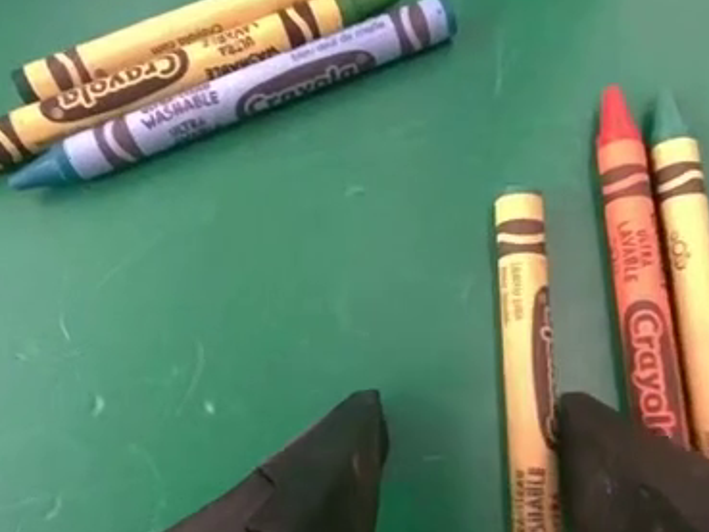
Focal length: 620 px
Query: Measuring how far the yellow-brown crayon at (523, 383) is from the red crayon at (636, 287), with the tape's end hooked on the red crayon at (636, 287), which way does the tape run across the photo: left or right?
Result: left
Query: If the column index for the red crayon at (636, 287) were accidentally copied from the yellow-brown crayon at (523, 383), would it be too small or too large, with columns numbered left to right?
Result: too small
